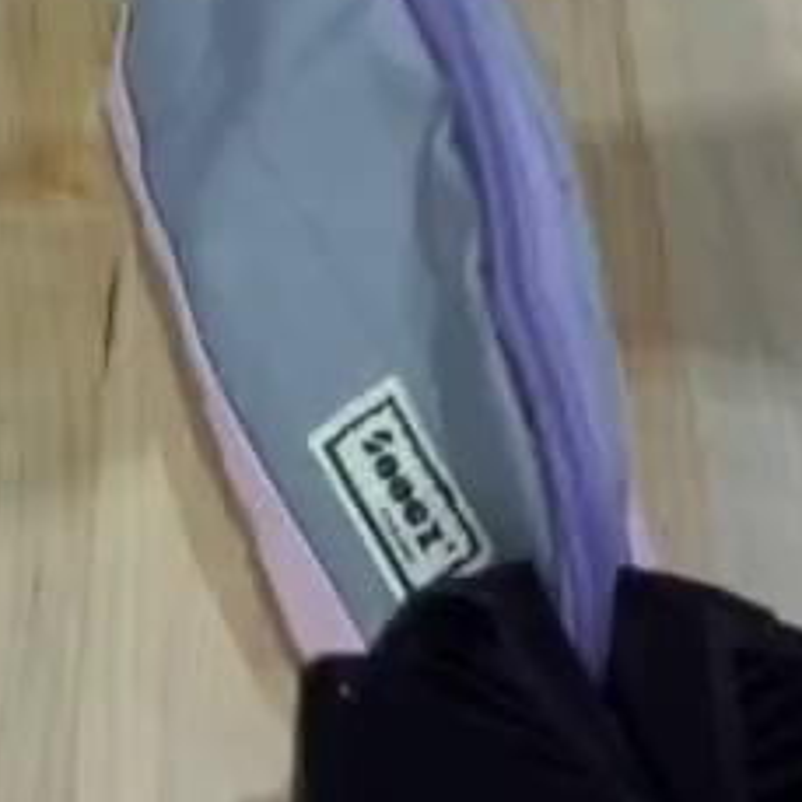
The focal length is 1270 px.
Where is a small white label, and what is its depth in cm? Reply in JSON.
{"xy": [408, 509], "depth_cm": 21.2}
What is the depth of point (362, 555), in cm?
21.6
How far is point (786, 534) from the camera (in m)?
0.281
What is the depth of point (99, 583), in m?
0.273
